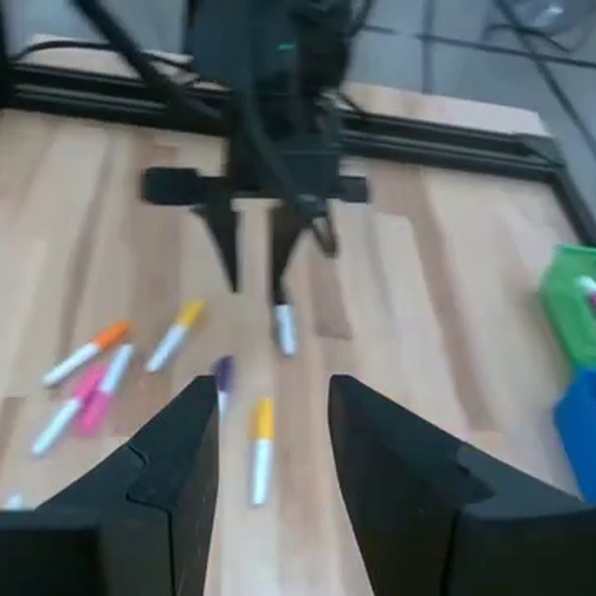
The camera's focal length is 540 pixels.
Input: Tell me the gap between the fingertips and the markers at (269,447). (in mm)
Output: Approx. 339 millimetres.
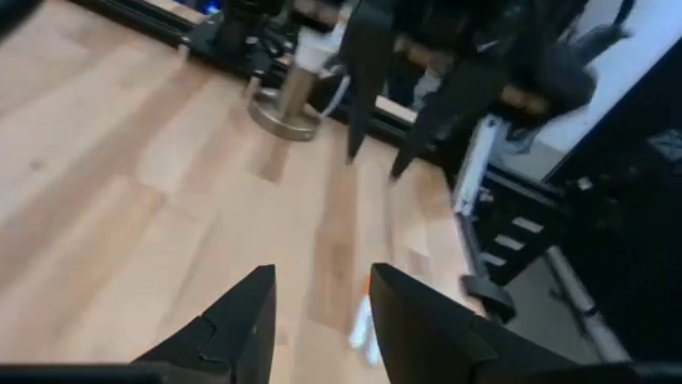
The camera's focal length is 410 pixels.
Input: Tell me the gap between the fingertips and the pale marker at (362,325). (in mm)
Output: Approx. 230 millimetres.
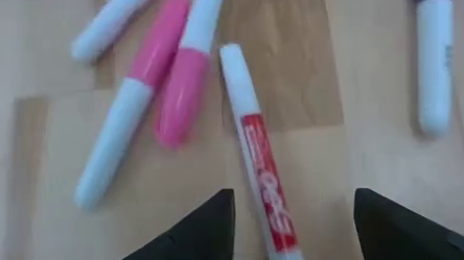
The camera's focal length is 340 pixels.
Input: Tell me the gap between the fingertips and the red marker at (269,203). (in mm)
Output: Approx. 11 millimetres.
